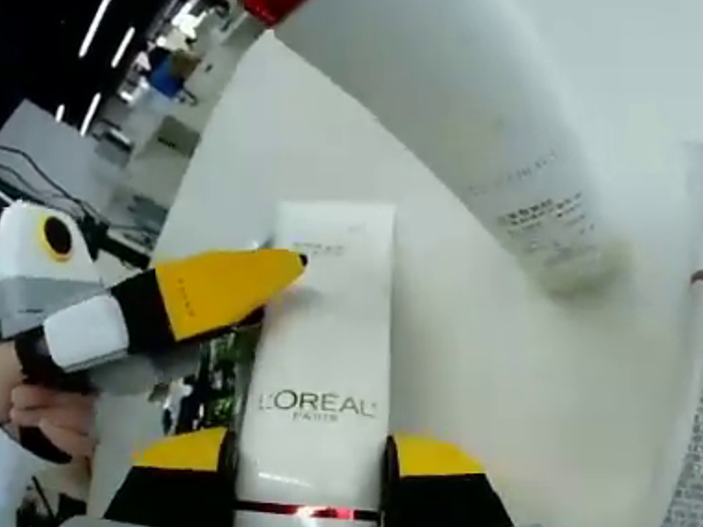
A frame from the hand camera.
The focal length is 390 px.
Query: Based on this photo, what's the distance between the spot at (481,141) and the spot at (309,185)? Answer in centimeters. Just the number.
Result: 22.9
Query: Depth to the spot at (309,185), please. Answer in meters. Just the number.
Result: 0.290
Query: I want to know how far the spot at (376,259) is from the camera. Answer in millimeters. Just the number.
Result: 158
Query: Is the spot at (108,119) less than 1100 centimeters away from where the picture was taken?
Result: yes
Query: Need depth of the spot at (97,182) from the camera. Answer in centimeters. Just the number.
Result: 365.3
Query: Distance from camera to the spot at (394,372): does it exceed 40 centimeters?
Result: no
